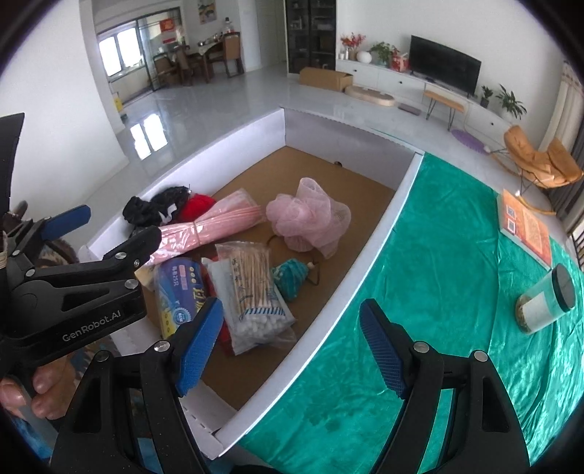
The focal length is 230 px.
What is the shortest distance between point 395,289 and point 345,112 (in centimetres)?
206.0

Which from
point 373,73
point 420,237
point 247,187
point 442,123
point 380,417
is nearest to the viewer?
point 380,417

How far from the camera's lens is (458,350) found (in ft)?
0.650

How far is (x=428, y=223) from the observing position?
314 millimetres

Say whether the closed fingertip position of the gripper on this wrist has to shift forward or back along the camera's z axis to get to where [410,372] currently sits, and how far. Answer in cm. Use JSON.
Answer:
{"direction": "back", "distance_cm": 6.7}

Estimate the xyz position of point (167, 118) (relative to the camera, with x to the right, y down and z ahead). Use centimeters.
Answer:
(-139.3, -142.3, 203.6)

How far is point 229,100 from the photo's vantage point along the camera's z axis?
85.64 inches

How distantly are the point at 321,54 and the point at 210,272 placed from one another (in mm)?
3386

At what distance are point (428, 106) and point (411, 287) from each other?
275.7 centimetres

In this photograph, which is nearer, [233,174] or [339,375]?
[339,375]

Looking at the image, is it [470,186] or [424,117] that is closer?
[470,186]

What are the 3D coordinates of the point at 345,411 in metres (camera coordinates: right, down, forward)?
(0.057, 0.171, 0.176)

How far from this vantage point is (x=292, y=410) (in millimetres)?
180

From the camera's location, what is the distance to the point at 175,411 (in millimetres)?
45

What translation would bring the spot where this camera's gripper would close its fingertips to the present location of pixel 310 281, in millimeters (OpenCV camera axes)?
(23, 9, 130)

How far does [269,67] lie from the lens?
3101 mm

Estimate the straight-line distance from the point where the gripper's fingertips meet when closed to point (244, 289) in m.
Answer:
0.079

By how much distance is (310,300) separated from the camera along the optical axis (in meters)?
0.247

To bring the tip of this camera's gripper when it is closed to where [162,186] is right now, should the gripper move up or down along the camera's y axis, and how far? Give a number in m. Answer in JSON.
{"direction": "up", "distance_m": 0.110}

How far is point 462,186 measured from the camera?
372 millimetres

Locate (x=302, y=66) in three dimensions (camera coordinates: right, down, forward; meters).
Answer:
(0.206, -2.591, 2.597)

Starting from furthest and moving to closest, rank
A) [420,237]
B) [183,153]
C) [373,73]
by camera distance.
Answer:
[373,73] > [183,153] > [420,237]

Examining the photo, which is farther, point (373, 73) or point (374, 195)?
point (373, 73)

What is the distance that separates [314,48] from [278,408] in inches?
140.54

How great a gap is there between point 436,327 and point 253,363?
0.719 ft

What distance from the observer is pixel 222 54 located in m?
2.580

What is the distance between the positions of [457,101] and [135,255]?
9.698ft
